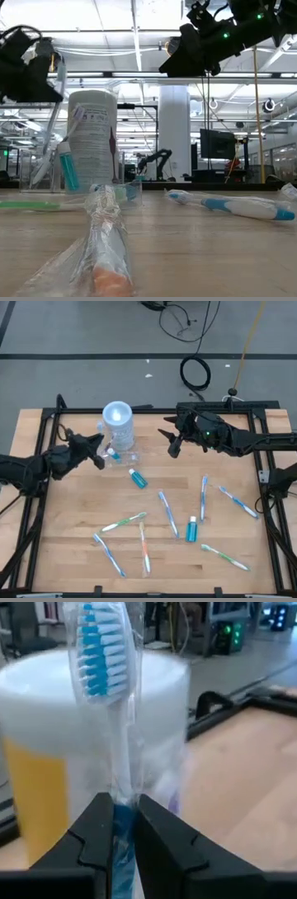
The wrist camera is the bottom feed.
Q: Has point (258, 886) got more than 50 mm of space between it and the camera? (yes/no)
A: No.
Q: Has point (220, 682) got more than 2000 mm of space between it and the camera? (yes/no)
A: Yes.
Q: Has point (258, 863) got more than 200 mm of space between it and the camera? (yes/no)
A: Yes.
Q: Has point (15, 698) got more than 200 mm of space between it and the camera? (yes/no)
A: No.
Q: Has point (31, 858) got more than 100 mm of space between it and the camera? (yes/no)
A: Yes.
Q: Has point (9, 607) got more than 4400 mm of space between it and the camera? (yes/no)
A: No.
